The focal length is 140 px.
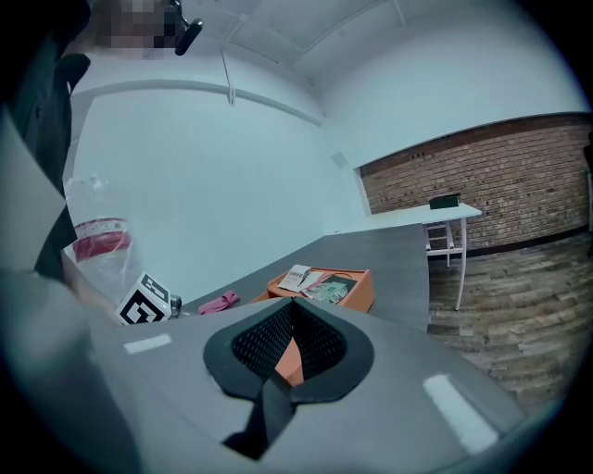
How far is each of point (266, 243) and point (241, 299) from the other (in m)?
0.428

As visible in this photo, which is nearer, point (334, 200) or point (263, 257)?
point (263, 257)

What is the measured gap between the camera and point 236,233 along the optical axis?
29.40 inches

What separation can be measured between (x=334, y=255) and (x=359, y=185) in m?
1.374

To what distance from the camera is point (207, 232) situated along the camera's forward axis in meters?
0.640

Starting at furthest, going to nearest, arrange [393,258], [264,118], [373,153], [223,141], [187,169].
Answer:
[373,153]
[264,118]
[223,141]
[187,169]
[393,258]

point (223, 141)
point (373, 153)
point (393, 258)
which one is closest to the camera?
point (393, 258)

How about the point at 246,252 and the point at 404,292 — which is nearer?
the point at 404,292

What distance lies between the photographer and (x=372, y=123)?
1273 mm

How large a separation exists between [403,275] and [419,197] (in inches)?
61.80

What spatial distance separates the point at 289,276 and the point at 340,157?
1689 mm

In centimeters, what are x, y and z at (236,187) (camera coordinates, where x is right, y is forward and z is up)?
(-35.6, 77.7, 27.3)

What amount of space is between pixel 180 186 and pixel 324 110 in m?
2.051

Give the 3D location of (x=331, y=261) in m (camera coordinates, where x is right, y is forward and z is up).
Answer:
(0.157, 0.614, -0.128)

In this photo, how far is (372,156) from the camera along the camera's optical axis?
1.417 meters

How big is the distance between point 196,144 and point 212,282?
2.536 feet

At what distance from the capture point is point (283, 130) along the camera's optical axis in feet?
3.647

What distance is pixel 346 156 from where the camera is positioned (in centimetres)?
161.0

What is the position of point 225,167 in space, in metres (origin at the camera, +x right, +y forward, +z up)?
(-0.422, 0.739, 0.395)

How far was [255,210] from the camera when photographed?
2.759ft

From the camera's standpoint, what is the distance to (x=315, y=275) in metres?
0.365

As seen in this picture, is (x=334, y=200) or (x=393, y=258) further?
(x=334, y=200)

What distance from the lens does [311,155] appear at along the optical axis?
132.0cm
